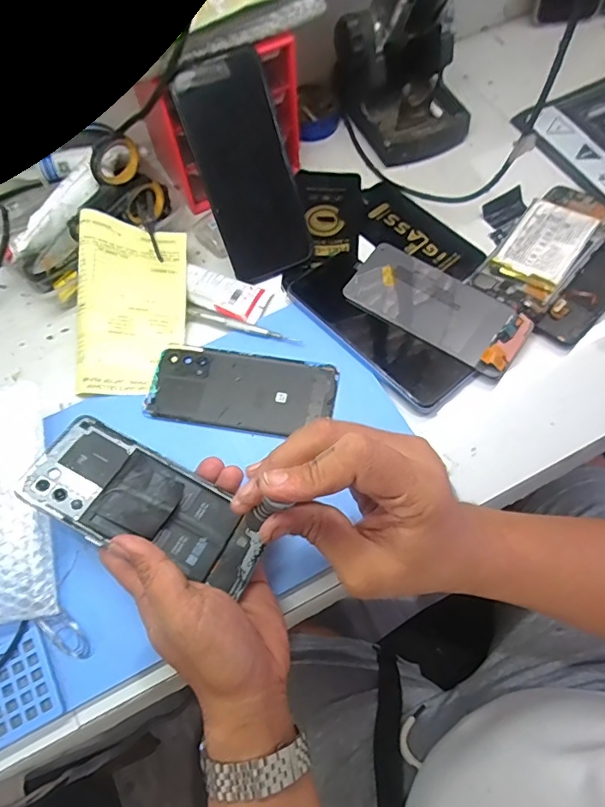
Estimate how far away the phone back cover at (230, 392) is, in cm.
40.6
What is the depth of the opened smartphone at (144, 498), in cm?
32.1
